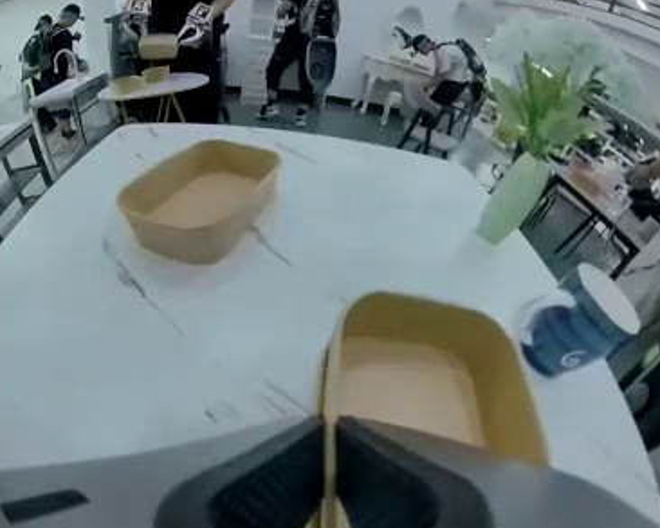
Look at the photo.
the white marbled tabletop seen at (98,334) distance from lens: 16.4 cm
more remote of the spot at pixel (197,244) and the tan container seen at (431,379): the spot at pixel (197,244)
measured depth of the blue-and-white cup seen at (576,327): 16.3 cm
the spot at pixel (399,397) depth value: 14.8 cm
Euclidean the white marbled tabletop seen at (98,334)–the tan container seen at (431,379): 23.9 cm
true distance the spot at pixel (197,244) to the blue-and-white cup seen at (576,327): 30.8 cm
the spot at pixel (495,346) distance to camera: 15.2 cm
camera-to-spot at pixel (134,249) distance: 22.6 cm
